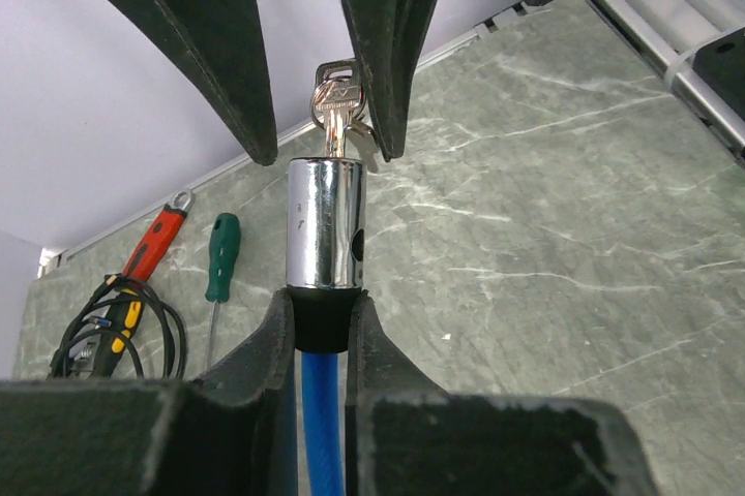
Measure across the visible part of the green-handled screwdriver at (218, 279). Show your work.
True size ≈ 13.6 cm
Opposite edges: (206, 356), (230, 213)
Size in pixels = sqrt((230 - 206)^2 + (356 - 213)^2) = 145 px
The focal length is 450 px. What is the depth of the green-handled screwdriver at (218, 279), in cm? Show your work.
Depth = focal length * true size / size in pixels = 450 * 13.6 / 145 = 42.2 cm
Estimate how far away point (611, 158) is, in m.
0.32
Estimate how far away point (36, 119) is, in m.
0.46
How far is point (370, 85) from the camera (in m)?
0.14
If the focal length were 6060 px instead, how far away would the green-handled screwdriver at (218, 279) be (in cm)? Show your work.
Depth = focal length * true size / size in pixels = 6060 * 13.6 / 145 = 568.4 cm
